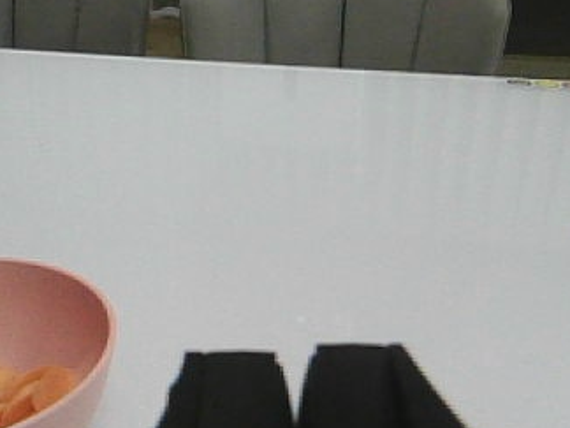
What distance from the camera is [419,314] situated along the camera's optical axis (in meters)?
0.49

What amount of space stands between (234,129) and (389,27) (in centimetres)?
62.3

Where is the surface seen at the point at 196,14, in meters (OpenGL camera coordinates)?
(-0.127, 0.284, -1.226)

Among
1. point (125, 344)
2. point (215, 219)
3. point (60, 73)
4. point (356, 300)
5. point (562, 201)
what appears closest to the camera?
point (125, 344)

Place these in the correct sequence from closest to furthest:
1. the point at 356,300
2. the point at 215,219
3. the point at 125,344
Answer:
the point at 125,344, the point at 356,300, the point at 215,219

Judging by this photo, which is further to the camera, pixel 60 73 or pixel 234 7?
pixel 234 7

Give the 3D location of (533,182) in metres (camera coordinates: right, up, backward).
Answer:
(0.190, 0.024, -0.665)

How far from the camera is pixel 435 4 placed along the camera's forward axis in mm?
1247

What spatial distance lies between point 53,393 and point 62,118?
40.3 cm

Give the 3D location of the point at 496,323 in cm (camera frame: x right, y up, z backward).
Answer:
(11.8, -6.0, -48.8)

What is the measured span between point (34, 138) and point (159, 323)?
28.8cm

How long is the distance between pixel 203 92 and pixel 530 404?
0.48m

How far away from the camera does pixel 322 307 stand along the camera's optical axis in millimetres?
492

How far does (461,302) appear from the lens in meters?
0.51

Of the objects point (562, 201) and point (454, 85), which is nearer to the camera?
point (562, 201)

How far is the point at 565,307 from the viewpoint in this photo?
50.7 cm

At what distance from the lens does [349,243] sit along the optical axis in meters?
0.56

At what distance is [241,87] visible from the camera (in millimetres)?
837

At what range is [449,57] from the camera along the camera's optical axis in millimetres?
1239

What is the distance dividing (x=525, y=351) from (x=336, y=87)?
0.44 m

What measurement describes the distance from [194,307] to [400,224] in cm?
17.3

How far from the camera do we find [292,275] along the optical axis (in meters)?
0.52

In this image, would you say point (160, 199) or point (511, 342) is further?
point (160, 199)
